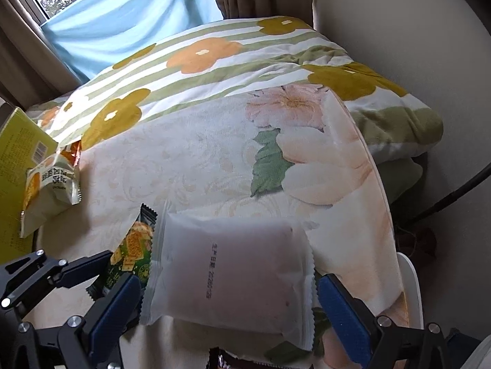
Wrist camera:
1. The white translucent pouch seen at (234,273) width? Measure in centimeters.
6.0 cm
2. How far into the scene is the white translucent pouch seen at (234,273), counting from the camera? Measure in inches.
4.0 in or so.
